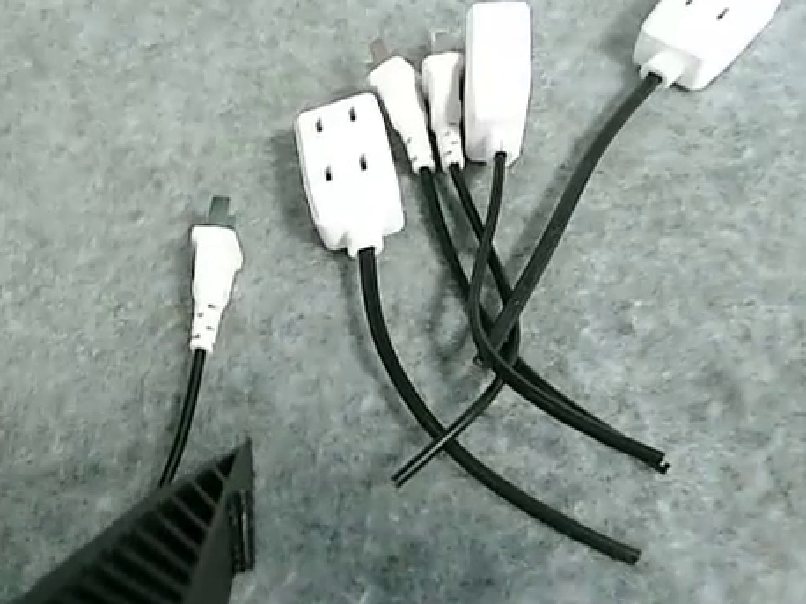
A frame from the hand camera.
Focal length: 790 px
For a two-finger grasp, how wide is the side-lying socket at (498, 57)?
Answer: 2.1 cm.
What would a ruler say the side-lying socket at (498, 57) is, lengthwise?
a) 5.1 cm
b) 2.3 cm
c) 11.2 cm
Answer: a) 5.1 cm
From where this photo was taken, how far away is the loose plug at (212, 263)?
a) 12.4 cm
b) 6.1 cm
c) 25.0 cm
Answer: c) 25.0 cm
